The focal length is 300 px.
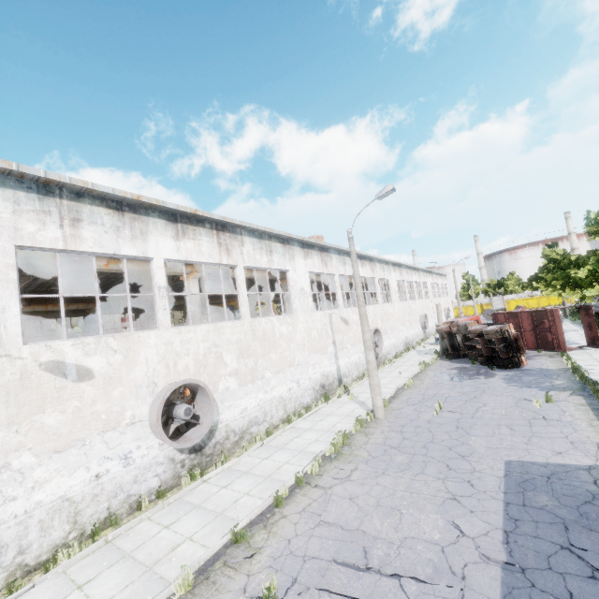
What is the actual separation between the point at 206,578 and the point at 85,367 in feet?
20.4

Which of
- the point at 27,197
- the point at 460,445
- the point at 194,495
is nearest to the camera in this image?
the point at 27,197

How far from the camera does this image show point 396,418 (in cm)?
1345

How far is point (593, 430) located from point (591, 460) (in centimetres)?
236

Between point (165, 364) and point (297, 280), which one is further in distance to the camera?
point (297, 280)

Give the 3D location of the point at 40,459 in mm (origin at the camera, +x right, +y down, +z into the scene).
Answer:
(-6521, 4021, 7547)

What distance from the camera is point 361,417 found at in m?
13.8

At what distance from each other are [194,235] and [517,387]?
56.4 feet

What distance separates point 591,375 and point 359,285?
42.6 ft

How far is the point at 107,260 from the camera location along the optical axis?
12289 millimetres

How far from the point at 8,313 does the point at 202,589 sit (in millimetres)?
7776

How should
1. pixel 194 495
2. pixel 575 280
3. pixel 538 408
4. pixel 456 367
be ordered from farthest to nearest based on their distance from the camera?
pixel 575 280 > pixel 456 367 > pixel 538 408 > pixel 194 495

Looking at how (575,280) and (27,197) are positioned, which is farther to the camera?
(575,280)

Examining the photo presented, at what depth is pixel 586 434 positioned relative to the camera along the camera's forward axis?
9.63 metres

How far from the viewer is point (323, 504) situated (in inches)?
318

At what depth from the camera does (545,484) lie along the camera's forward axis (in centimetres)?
754

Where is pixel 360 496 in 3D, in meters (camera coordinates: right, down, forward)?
(1.67, 5.38, 8.17)

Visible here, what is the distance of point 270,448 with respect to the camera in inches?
481

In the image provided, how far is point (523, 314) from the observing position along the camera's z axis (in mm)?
23781

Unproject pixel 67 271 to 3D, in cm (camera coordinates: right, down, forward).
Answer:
(-1428, -170, 1847)

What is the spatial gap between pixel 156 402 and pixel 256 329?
226 inches

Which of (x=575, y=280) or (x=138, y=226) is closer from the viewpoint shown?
(x=138, y=226)

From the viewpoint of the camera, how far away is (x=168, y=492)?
32.6 ft
